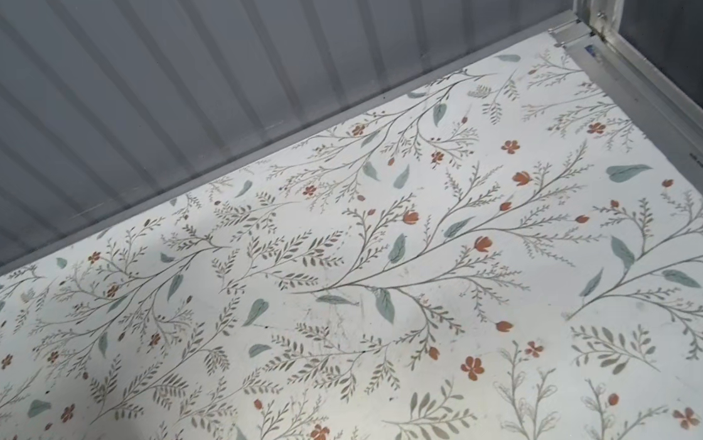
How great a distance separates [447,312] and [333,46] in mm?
316

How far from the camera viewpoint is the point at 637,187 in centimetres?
35.9

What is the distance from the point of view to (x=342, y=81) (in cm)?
53.6

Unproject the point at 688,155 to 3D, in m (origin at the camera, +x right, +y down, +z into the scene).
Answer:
(0.285, -0.049, 0.368)

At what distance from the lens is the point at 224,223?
49.5 centimetres

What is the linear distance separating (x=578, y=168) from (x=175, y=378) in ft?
1.36

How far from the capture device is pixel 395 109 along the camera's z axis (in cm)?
51.7

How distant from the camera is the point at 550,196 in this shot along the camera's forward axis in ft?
1.25

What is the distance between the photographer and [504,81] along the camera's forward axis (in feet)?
1.59

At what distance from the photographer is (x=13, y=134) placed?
0.50 meters

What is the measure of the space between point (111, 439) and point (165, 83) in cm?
35.3

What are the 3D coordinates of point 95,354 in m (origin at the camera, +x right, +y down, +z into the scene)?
(-0.276, 0.136, 0.440)

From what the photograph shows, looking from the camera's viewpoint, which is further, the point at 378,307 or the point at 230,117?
the point at 230,117

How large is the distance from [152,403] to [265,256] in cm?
16.9

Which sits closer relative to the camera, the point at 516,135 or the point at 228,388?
the point at 228,388

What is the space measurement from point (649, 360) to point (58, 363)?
555 mm

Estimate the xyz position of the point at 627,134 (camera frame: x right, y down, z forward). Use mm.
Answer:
(249, -70, 393)

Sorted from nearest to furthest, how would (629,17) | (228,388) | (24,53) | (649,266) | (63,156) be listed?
(649,266)
(228,388)
(24,53)
(629,17)
(63,156)

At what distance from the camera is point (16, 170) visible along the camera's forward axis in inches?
20.65

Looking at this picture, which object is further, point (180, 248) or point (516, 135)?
point (180, 248)

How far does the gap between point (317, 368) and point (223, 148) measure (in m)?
0.33

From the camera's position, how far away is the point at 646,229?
33.5cm

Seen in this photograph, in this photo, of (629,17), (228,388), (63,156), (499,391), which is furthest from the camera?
(63,156)
